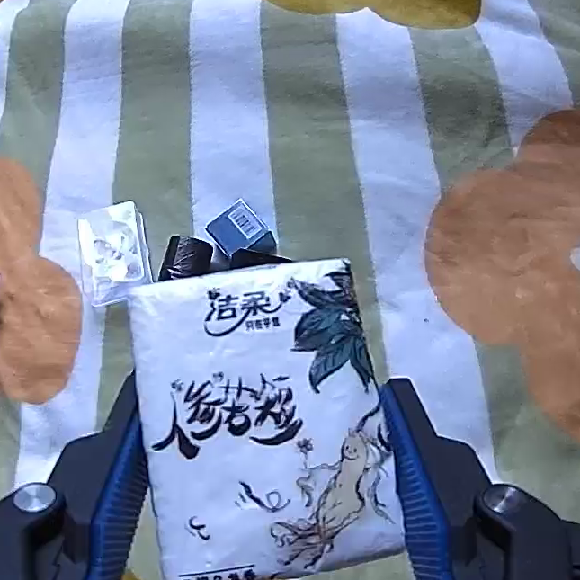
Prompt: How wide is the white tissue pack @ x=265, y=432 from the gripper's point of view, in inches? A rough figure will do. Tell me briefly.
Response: I'd say 2 inches.

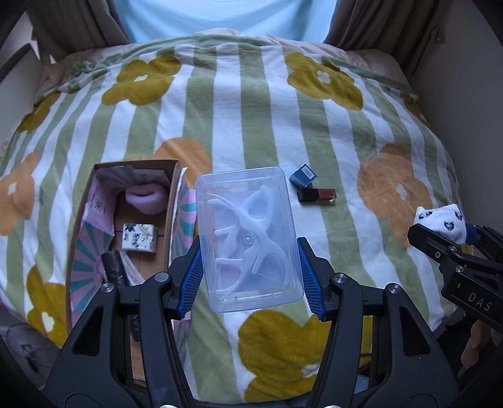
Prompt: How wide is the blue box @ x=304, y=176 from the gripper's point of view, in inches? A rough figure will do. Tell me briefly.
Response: I'd say 2 inches.

